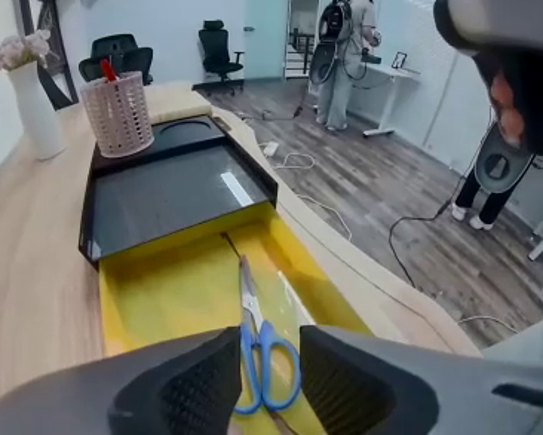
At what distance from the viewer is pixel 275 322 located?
0.206m

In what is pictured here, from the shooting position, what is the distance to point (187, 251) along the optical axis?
0.835 ft

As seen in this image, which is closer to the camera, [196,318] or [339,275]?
[196,318]

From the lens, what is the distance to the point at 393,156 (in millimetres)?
2144

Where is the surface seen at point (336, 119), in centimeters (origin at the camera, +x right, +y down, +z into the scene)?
(74.0, -113.0, 241.4)

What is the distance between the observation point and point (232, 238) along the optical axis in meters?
0.274

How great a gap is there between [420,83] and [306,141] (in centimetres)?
155.1

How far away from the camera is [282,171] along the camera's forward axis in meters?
1.815

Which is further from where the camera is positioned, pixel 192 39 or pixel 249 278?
pixel 192 39

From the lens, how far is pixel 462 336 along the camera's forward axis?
0.195m

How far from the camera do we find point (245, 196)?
24.7 centimetres

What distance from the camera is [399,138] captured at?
2489 millimetres

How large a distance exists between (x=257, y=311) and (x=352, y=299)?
0.346 ft

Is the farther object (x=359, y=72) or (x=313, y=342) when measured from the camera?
(x=359, y=72)

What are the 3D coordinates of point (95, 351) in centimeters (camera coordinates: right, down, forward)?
(-17.3, 13.1, 16.8)

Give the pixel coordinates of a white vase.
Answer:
[37, 110]

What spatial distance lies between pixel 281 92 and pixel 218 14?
1685 mm

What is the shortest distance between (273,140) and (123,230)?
2.181 m
